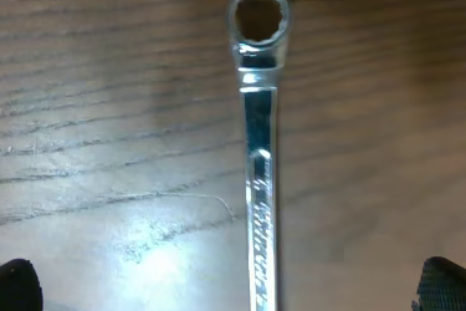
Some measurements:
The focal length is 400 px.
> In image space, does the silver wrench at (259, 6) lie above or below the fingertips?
above
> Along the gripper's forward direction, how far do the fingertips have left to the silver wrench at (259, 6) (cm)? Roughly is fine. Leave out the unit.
5
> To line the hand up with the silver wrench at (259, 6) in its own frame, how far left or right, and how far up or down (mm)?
11 right and 58 up
